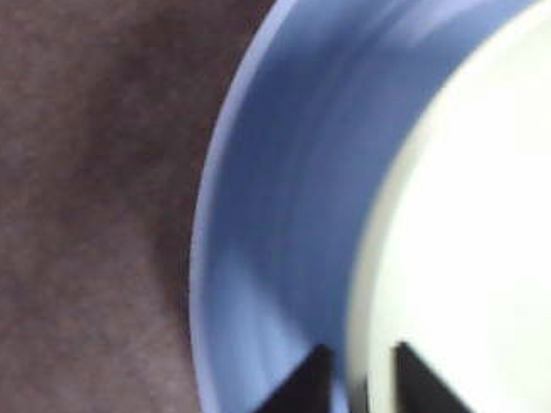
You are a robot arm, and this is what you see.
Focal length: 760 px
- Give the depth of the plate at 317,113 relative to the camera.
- 16.4 cm
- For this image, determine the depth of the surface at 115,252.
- 17.0 cm
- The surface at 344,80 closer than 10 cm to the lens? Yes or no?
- no
